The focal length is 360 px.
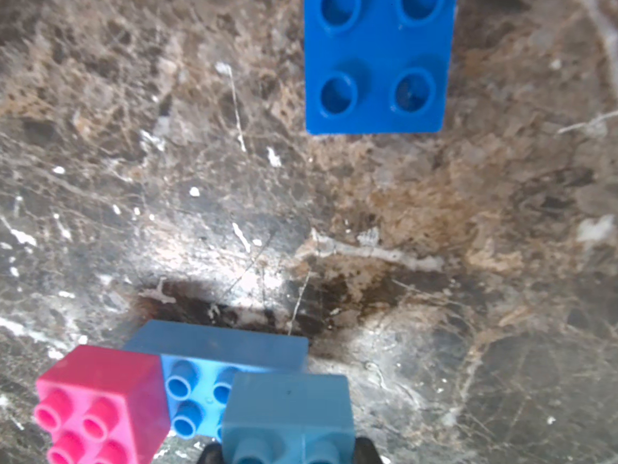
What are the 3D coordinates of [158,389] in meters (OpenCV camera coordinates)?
(-0.051, 0.049, 0.115)

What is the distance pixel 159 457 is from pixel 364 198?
0.148 meters

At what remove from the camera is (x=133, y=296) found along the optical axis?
13.5 cm

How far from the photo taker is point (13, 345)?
0.500ft

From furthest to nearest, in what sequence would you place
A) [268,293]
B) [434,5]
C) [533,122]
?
[268,293] > [533,122] > [434,5]

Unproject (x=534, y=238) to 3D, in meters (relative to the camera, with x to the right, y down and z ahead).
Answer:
(0.065, 0.002, 0.108)

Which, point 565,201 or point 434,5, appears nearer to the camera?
point 434,5

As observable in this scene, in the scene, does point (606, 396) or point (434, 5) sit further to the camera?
point (606, 396)

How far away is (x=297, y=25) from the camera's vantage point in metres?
0.101

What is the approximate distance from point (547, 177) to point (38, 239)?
174 mm

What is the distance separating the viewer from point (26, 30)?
111mm

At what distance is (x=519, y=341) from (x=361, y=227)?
2.43 inches

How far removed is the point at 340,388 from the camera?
0.307 feet

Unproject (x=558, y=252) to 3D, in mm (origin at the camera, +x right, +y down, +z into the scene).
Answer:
(72, 6, 108)

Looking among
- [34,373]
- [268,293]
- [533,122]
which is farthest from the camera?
[34,373]

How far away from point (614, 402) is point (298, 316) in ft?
0.348

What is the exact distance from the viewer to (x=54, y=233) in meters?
0.131

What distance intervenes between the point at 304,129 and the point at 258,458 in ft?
0.272

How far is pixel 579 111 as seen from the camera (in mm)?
98

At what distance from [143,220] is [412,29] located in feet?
0.324

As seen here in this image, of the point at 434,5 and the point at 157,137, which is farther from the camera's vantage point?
the point at 157,137

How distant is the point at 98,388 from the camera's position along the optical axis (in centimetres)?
10.1

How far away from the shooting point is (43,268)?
0.137 metres
